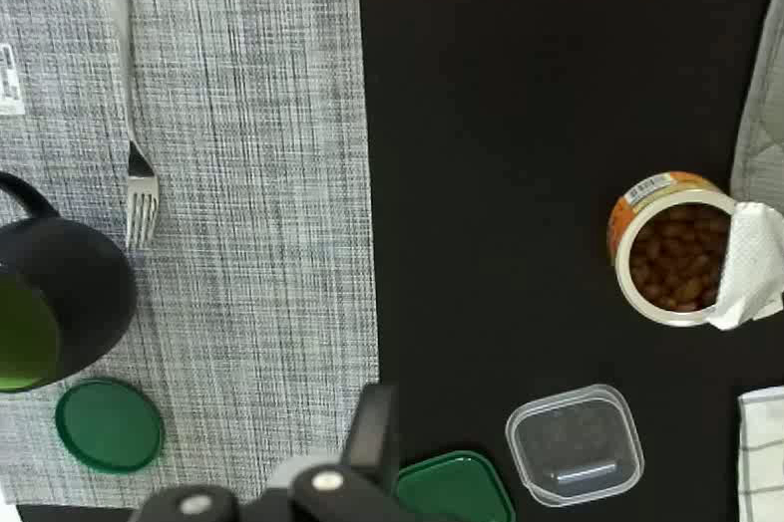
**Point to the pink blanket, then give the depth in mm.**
The camera can't see the pink blanket from here.

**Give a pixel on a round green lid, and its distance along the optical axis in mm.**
110,425, 593 millimetres

